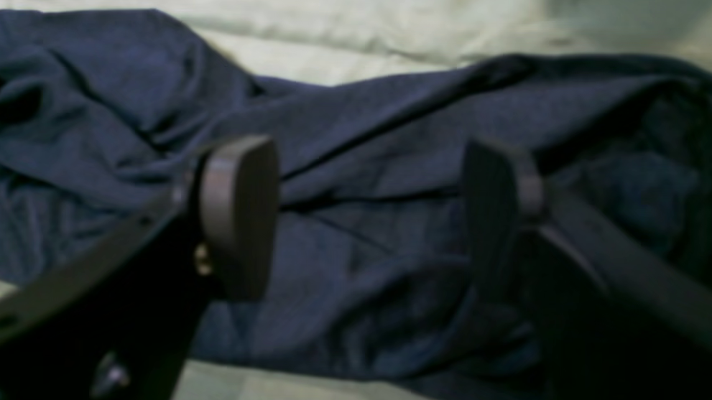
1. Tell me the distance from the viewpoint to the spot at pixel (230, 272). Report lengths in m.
0.087
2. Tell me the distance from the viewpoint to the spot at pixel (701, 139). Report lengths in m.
0.157
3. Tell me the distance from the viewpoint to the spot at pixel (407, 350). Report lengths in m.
0.167
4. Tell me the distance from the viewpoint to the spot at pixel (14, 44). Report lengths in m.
0.247
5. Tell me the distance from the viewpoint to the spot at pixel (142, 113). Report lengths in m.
0.218
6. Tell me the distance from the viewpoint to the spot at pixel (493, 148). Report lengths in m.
0.089
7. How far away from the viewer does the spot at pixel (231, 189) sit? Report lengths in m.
0.080
